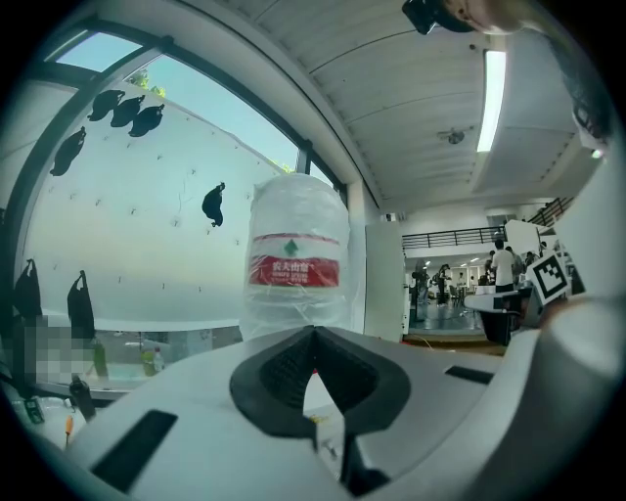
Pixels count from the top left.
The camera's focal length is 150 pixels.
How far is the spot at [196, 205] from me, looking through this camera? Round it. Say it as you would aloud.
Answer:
Sixty-nine centimetres
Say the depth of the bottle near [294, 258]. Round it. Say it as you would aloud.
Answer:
Twenty-eight centimetres
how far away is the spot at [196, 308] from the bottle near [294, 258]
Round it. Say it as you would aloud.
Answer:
Seventy-six centimetres
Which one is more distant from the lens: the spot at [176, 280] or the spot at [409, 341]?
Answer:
The spot at [409, 341]
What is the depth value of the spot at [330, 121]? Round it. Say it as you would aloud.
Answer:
One hundred thirty-two centimetres
